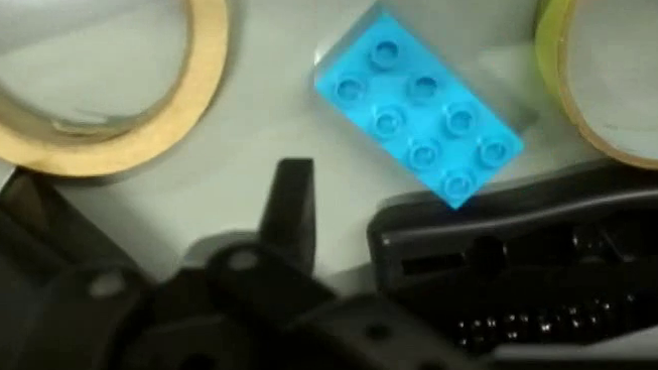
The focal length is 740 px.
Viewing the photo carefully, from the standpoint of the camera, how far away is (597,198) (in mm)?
239

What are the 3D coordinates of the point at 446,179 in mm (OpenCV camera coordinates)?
(40, -2, 247)

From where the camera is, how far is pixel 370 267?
0.939ft

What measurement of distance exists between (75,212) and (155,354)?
176 mm

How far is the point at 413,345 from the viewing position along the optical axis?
0.288ft

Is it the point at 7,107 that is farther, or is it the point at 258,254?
the point at 7,107

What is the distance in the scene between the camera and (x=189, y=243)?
28.4 cm

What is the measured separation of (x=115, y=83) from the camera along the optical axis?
0.888ft

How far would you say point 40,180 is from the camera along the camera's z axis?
0.887ft

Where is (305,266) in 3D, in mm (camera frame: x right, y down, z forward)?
(-4, 14, 131)

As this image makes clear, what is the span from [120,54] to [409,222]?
11.8 centimetres

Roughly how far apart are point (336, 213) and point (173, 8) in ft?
0.308

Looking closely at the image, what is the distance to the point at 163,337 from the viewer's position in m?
0.112

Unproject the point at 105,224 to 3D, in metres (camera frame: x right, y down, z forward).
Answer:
(-0.083, 0.014, 0.283)

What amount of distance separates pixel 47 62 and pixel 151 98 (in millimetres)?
37

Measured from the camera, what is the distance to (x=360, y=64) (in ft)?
0.783

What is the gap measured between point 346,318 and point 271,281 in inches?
0.80

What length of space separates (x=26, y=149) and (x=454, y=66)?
151mm

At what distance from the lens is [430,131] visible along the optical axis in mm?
244

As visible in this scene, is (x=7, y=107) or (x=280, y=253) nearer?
(x=280, y=253)

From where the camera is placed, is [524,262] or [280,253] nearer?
[280,253]
